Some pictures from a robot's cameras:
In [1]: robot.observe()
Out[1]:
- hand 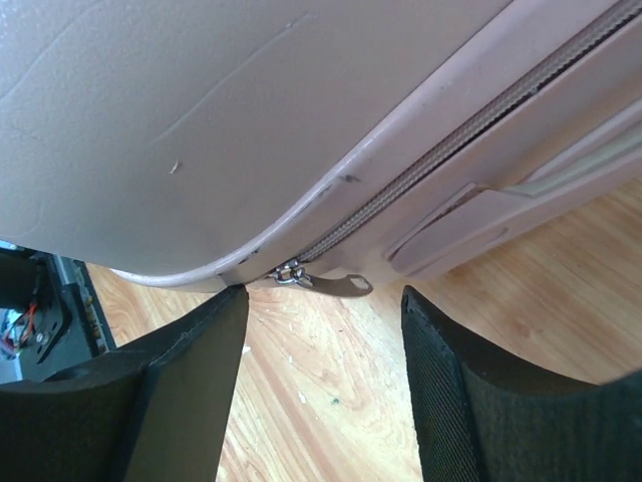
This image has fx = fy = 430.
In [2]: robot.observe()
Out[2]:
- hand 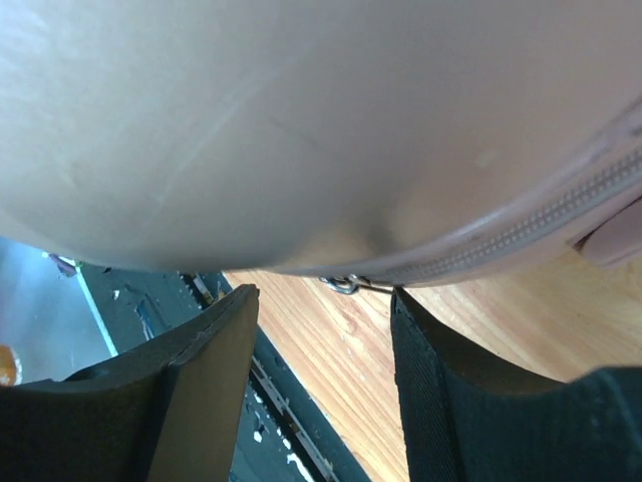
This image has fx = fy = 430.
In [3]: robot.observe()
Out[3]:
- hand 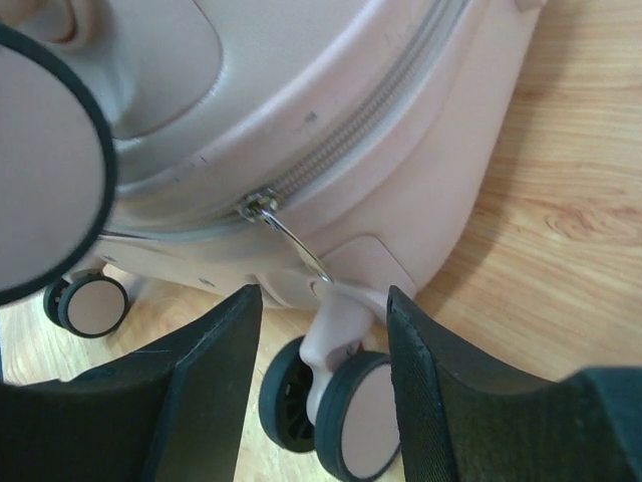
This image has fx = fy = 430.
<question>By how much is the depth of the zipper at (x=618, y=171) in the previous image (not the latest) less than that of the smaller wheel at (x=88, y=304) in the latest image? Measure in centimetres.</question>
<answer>27.8 centimetres</answer>
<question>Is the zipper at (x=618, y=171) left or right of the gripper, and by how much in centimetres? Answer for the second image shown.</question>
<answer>Right: 6.5 centimetres</answer>
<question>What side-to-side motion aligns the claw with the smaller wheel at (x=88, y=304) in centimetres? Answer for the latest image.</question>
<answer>Left: 20.8 centimetres</answer>
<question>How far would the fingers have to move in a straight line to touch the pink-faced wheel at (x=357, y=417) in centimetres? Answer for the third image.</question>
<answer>Around 6.3 centimetres</answer>
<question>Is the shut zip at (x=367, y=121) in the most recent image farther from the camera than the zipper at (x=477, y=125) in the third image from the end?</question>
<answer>Yes</answer>
